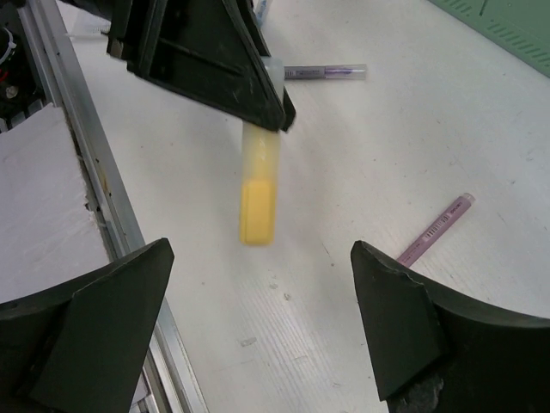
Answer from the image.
How far ahead, along the approach direction, is the pink pen from the gripper fingers? Give it in inches.
=> 3.5 in
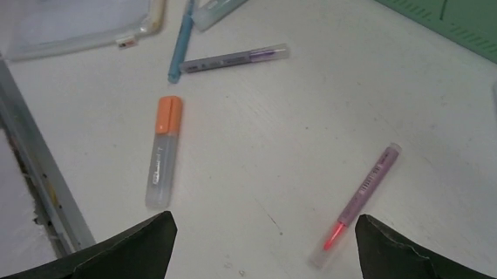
How far ahead, along the approach direction, is the pink pen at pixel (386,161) from the gripper fingers? Give it in inches.
=> 4.4 in
